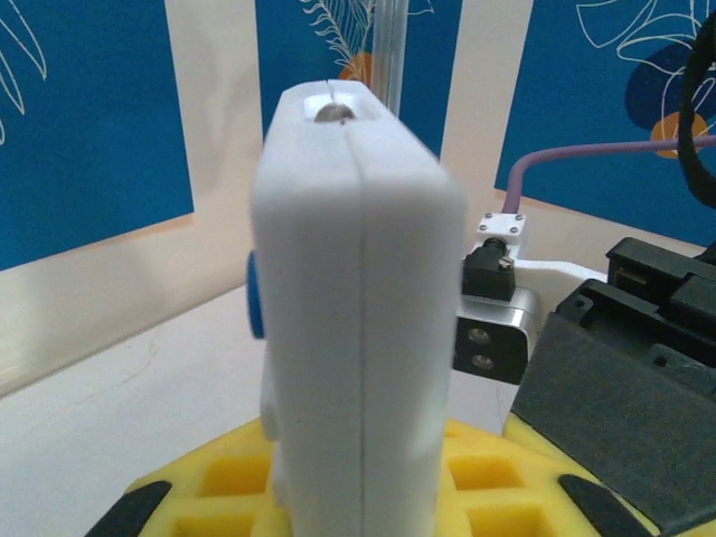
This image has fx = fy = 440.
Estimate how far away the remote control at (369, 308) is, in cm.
4.5
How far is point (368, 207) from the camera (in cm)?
4.1
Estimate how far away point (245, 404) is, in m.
0.479
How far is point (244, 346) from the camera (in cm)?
56.3
